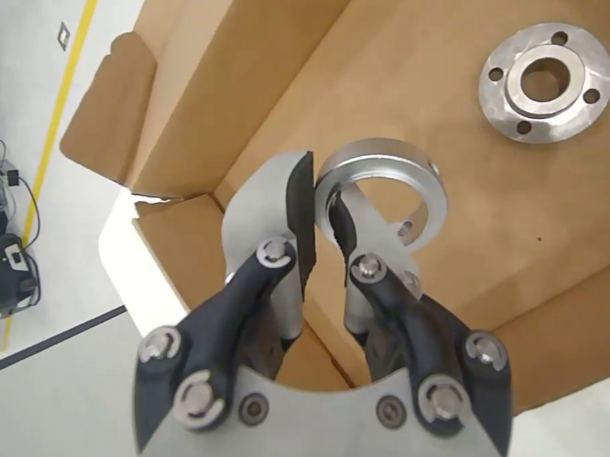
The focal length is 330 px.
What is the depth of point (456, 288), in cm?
18.8
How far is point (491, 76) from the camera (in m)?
0.16
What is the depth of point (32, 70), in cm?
206.7
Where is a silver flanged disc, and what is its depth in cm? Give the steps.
Position in the image: (545, 86)
Edges: (519, 31), (571, 135)
Apparent size = sqrt((571 - 519)**2 + (135 - 31)**2) = 116 px
Actual size ~ 5.5 cm
Depth = focal length * actual size / apparent size = 330 * 5.5 / 116 = 15.6 cm
